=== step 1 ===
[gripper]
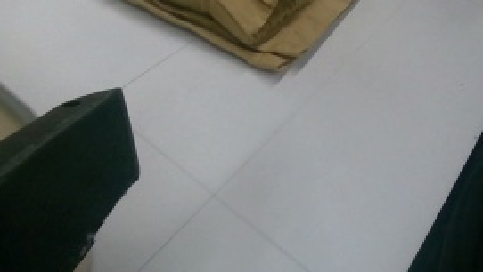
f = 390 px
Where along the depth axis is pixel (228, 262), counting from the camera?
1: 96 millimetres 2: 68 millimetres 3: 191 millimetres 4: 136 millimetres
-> 3
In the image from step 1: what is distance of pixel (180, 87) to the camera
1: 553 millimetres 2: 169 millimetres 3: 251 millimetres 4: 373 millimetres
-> 3
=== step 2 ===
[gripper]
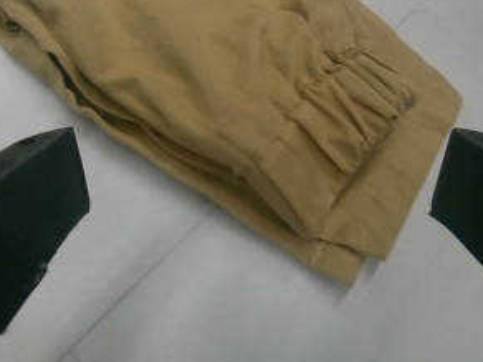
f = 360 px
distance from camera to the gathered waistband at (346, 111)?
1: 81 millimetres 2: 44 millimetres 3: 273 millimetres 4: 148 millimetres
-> 4
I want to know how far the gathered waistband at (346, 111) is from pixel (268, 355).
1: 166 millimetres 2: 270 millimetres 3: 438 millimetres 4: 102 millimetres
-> 4
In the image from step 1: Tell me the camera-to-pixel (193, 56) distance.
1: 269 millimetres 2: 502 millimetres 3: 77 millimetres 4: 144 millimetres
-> 1
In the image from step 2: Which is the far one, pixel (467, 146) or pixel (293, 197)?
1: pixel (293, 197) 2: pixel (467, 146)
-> 1
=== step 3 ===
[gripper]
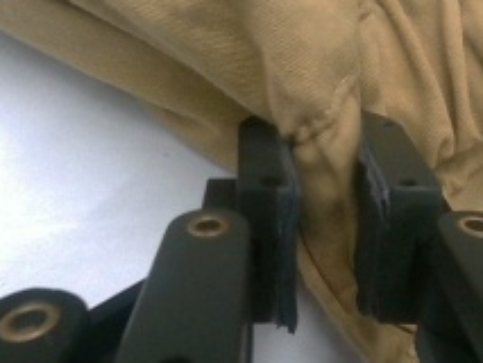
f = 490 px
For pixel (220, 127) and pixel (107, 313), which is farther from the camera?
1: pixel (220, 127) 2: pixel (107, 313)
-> 1
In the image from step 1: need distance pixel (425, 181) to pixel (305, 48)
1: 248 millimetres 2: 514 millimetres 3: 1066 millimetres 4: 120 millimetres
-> 4
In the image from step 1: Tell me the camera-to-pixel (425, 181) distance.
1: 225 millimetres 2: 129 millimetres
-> 1
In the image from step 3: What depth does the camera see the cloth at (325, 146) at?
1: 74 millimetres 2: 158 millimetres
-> 1
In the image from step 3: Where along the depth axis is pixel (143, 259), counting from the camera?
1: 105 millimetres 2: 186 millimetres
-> 1
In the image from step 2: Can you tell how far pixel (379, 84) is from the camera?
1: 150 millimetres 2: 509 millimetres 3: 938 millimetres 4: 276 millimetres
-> 1
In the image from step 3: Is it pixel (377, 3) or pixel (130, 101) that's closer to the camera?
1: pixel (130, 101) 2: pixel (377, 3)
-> 2
